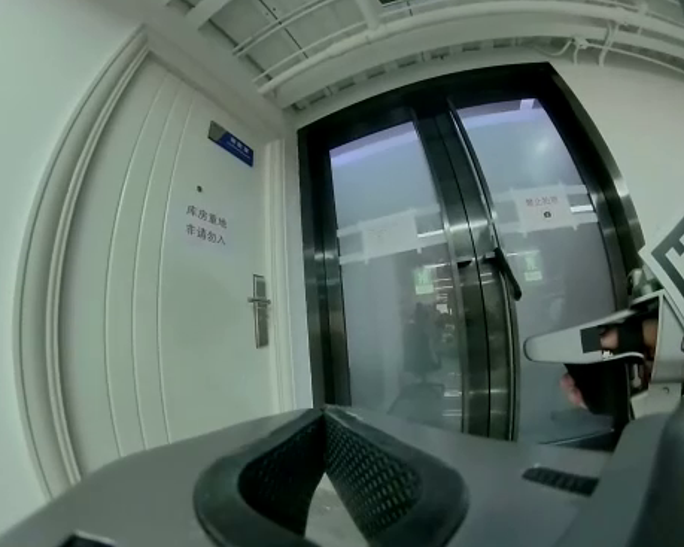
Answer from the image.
range the surface at (431,315) to the surface at (343,252) (metres) = 0.632
range the surface at (444,334) to the surface at (409,307) (metres) = 0.232
range the surface at (151,286) to the surface at (260,143) (metres) = 1.020
the surface at (343,252) depth (metres) = 1.402
distance camera to the surface at (409,307) (metres) = 1.186
camera proximity the surface at (151,286) vs the surface at (336,248) = surface at (151,286)
depth at the surface at (431,315) (metres) = 1.132
